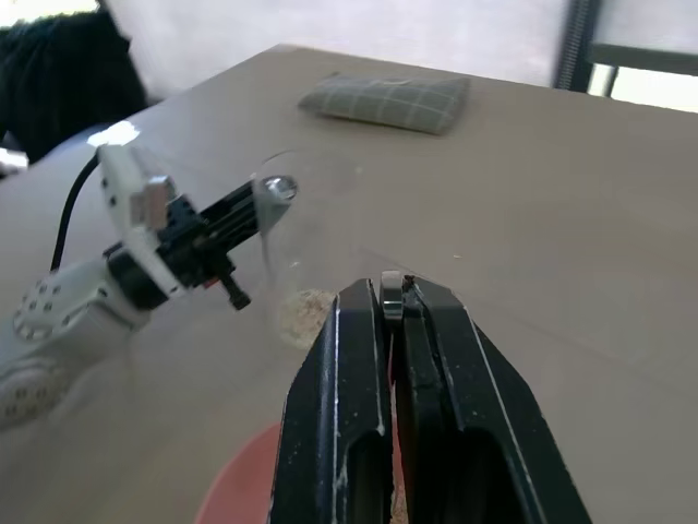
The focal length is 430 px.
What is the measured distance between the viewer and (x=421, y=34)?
2.810ft

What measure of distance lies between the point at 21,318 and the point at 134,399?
0.096m

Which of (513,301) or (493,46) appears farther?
(493,46)

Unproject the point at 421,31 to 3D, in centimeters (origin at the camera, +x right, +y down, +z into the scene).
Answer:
(15.5, -46.0, 85.4)

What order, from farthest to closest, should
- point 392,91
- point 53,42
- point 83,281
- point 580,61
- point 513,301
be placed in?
point 53,42 → point 580,61 → point 392,91 → point 513,301 → point 83,281

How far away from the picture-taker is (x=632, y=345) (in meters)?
0.304

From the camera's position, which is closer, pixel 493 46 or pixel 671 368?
pixel 671 368

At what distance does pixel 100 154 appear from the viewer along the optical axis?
0.839ft

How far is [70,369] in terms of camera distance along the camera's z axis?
0.933ft

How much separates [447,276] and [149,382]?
25.4 cm

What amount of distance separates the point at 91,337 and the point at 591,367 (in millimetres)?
338

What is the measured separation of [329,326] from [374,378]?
0.047 ft

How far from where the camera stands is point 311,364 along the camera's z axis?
0.221 feet

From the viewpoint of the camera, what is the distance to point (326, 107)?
1.909 ft

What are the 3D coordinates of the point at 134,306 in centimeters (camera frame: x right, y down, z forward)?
(-13.9, 3.0, 28.5)

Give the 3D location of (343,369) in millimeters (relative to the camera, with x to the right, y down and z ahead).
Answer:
(0, 16, 63)

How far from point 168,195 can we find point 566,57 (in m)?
0.733

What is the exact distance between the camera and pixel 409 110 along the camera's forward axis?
54.1 cm

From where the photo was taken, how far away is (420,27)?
850 mm

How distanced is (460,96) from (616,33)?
0.329 metres

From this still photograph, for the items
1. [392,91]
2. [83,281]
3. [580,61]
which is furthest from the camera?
[580,61]

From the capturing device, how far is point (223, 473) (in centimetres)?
22.1

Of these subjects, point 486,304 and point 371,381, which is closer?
point 371,381
